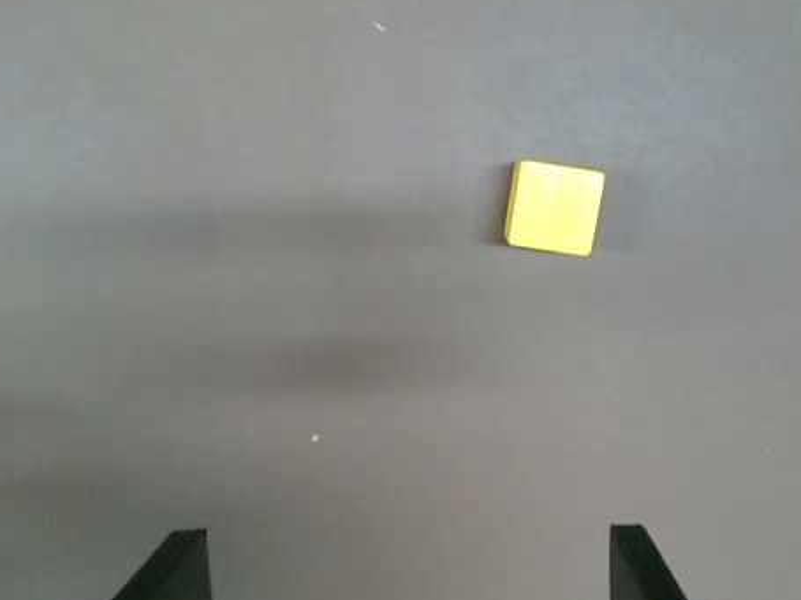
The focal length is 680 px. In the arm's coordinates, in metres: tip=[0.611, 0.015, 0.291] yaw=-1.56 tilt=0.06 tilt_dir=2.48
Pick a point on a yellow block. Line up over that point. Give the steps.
Yellow block: pixel (553, 199)
Where the gripper would land: (451, 308)
Error right in the picture ≈ 0.061 m
Error up in the picture ≈ 0.072 m
Picture right, in the arm's axes = (cos(yaw), sin(yaw)) = (cos(-1.56), sin(-1.56)) = (0.011, -1.000)
Picture up, in the arm's axes = (-sin(yaw), cos(yaw)) = (1.000, 0.011)
Move = error right × picture right + error up × picture up = 0.061 × (0.011, -1.000) + 0.072 × (1.000, 0.011) = (0.073, -0.060) m
New position = tip + move = (0.611, 0.015) + (0.073, -0.060) = (0.684, -0.045) m
Length of the move = √(0.073² + (-0.060)²) = 0.094 m
Already lined up (within 0.02 m)? 0.094 ≥ 0.02, so no
